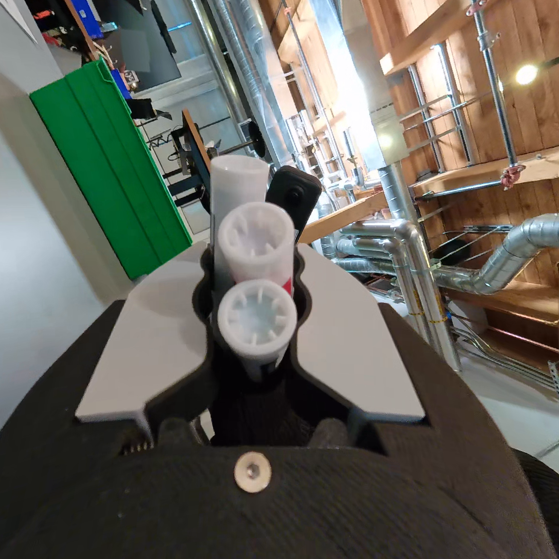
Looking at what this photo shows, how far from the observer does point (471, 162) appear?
2925 mm

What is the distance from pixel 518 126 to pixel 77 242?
10.670 feet

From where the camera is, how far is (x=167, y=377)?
6.9 centimetres

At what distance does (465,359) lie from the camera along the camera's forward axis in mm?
3477

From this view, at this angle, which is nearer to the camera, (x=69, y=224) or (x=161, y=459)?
(x=161, y=459)

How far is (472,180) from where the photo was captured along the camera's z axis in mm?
2641

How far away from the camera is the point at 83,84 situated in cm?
35.4

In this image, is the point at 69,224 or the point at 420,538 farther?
the point at 69,224

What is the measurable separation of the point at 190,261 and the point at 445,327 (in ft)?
10.838

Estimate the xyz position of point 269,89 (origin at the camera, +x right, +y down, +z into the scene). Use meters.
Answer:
(-0.196, -3.069, 4.732)

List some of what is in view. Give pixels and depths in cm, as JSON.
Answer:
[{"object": "green bin", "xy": [107, 170], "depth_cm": 38.4}]

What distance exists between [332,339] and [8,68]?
0.482 meters

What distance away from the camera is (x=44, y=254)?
0.735 ft

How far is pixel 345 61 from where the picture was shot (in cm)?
260.7

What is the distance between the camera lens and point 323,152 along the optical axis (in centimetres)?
479.0

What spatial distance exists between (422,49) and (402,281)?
2.075 meters

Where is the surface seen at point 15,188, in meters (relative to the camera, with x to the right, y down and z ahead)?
(-0.212, -0.074, 0.224)
